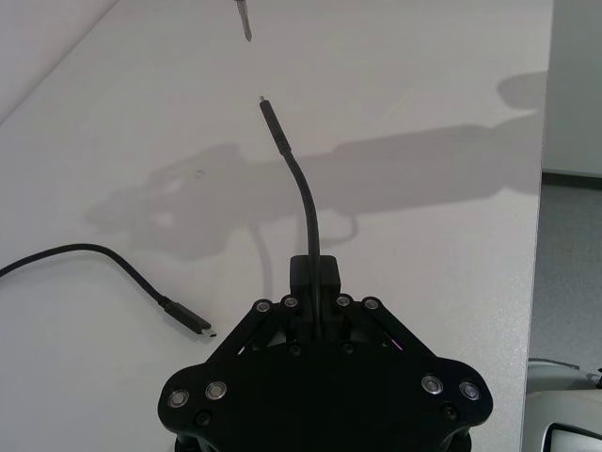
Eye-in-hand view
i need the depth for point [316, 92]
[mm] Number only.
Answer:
337
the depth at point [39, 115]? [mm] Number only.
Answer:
394
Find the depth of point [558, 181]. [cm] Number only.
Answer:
116.8
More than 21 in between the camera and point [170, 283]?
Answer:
No
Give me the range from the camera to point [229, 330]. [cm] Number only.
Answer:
22.0
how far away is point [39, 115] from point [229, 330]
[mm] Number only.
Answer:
347
